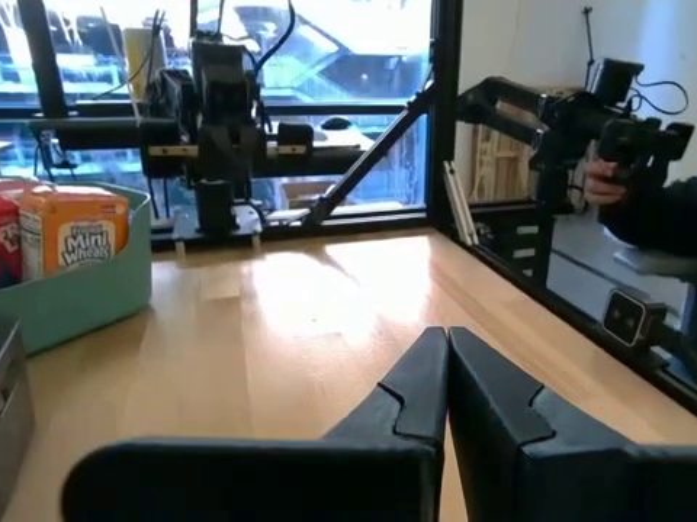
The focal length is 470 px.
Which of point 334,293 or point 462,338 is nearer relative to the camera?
point 462,338

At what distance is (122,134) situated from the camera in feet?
3.836

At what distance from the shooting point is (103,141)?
3.837 feet

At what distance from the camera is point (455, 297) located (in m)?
0.547

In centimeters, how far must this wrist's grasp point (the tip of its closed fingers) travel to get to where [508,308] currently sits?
44.3

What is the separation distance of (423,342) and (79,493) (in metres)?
0.067

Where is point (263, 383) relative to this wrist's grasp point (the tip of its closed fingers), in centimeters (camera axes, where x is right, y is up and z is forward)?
(-9.2, -8.3, 29.6)

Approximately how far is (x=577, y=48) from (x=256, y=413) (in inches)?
140.21

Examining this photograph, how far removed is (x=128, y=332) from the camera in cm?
48.8

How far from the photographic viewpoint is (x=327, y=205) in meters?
0.787

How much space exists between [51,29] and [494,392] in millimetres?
1259

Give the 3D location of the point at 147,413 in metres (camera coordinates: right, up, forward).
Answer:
(-0.151, -0.116, 0.372)

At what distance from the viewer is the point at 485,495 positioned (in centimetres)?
7.0

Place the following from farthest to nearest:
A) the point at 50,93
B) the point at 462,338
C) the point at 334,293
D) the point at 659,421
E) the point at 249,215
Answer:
the point at 50,93 → the point at 249,215 → the point at 334,293 → the point at 659,421 → the point at 462,338

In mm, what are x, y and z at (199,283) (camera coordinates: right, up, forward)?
(-181, -28, 601)

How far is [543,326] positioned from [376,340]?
0.586 feet

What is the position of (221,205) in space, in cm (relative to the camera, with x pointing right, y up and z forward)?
(-18.6, 8.3, 72.1)

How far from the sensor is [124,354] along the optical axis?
1.478 ft

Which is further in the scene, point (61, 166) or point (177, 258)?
point (61, 166)

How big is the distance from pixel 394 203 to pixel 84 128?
0.766 metres

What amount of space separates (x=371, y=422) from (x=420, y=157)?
80.0cm

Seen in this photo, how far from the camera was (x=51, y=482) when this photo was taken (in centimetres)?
31.4

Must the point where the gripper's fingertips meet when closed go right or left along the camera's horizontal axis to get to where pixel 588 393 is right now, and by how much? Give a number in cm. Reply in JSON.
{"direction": "right", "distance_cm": 17.9}

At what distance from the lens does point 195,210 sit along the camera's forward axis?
31.35 inches

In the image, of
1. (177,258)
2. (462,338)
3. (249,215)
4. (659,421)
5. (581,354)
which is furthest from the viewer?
(249,215)

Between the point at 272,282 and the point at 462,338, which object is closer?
the point at 462,338

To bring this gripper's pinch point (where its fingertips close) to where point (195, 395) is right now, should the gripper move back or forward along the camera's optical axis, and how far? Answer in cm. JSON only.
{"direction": "forward", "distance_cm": 28.3}
